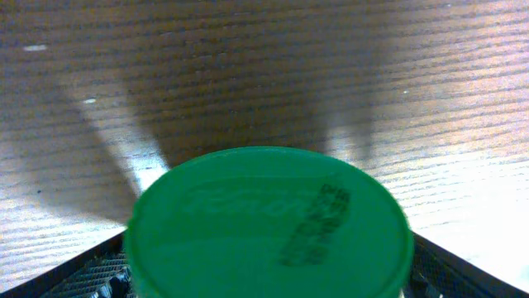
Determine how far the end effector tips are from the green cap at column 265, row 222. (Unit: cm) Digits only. 3.0
